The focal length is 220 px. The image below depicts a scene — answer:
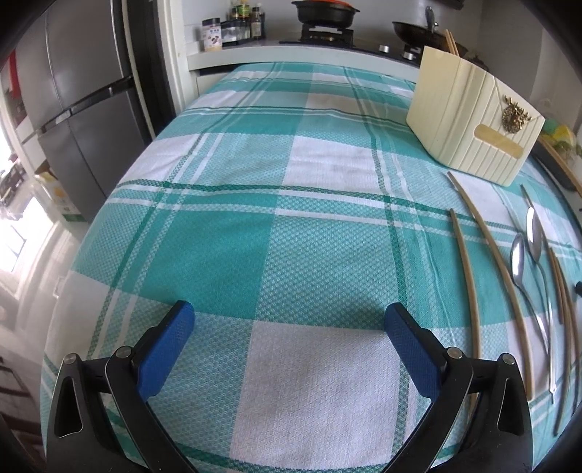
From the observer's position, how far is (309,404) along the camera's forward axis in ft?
0.271

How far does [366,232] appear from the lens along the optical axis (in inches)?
5.51

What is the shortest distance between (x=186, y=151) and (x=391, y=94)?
0.401m

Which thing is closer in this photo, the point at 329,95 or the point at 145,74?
the point at 329,95

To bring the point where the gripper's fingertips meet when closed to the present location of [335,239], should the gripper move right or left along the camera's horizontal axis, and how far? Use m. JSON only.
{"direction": "right", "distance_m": 0.029}

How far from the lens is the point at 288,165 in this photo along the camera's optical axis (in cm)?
18.0

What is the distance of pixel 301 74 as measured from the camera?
0.393 m

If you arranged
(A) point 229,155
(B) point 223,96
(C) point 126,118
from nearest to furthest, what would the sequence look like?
(A) point 229,155
(B) point 223,96
(C) point 126,118

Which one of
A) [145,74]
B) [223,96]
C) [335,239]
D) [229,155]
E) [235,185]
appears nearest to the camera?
[335,239]

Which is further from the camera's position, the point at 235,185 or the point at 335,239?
the point at 235,185

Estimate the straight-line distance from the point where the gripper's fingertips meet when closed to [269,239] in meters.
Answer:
0.038

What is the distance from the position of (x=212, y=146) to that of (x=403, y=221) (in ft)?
0.604

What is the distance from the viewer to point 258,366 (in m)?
0.094

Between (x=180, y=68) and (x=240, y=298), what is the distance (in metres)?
0.644

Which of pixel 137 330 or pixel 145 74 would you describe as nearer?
pixel 137 330

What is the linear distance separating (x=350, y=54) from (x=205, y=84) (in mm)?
415

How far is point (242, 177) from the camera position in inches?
6.72

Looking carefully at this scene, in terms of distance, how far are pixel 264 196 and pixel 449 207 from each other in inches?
6.24

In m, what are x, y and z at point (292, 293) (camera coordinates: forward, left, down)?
(0.116, -0.002, 0.027)

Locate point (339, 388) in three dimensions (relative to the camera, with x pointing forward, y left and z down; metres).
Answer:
(0.087, -0.023, 0.069)

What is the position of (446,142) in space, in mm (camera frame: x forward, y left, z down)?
(179, -168, -105)

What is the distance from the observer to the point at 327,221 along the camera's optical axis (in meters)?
0.144

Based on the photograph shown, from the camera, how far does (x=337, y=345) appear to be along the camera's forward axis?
0.328ft

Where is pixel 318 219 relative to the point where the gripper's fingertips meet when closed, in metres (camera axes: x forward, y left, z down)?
(0.014, -0.019, -0.049)

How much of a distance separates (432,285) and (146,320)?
171 mm

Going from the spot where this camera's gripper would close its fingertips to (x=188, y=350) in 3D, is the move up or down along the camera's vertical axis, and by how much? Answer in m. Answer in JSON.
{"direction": "down", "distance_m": 0.021}

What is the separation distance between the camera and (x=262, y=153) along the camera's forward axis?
190mm
